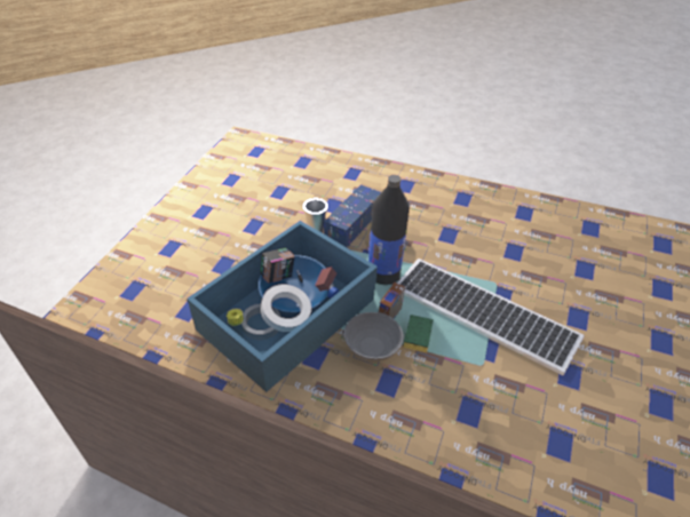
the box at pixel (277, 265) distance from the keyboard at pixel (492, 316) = 53 cm
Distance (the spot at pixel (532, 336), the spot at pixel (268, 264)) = 64 cm
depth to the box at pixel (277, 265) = 132 cm
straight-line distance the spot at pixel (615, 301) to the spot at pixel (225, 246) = 102 cm
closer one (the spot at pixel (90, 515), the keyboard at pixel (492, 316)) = The keyboard at pixel (492, 316)
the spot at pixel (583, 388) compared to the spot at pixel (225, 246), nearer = The spot at pixel (583, 388)
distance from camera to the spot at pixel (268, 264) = 132 cm
